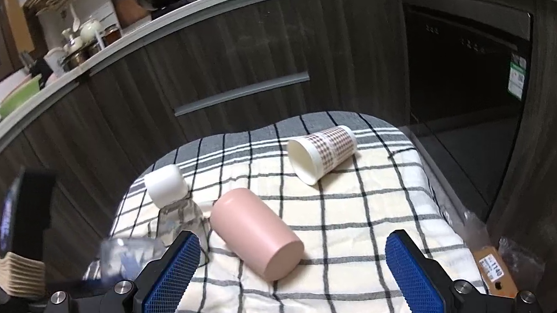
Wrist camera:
Which side of the white cap at pixel [166, 184], right or left in the camera view, faces away from the patterned paper cup at pixel [315, 153]?
A. right B. left
Answer:
B.
If you tore the picture into two strips with a vertical tear separating the patterned paper cup at pixel [315, 153] from the white cap at pixel [166, 184], which strip would the white cap at pixel [166, 184] be on, the left or right strip?
A. right B. left
Answer:
B.
